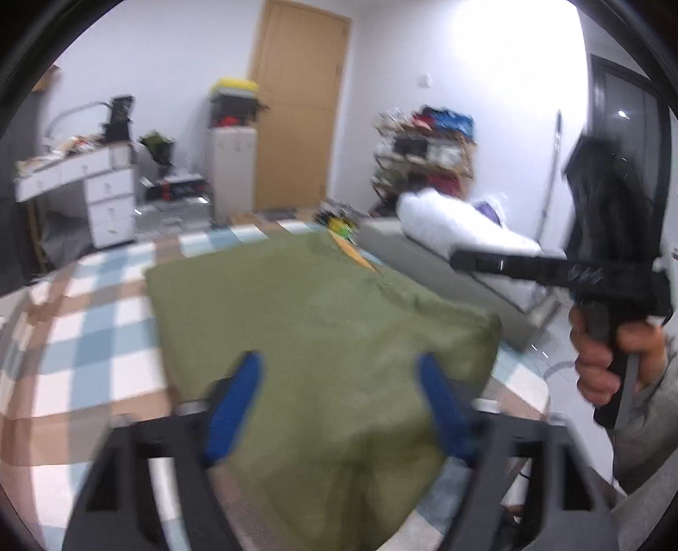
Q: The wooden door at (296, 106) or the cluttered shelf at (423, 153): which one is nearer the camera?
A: cluttered shelf
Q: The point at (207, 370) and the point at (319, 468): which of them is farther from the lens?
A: point at (207, 370)
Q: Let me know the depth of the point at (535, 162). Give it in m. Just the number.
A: 1.02
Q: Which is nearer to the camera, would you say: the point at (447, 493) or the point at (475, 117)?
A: point at (447, 493)
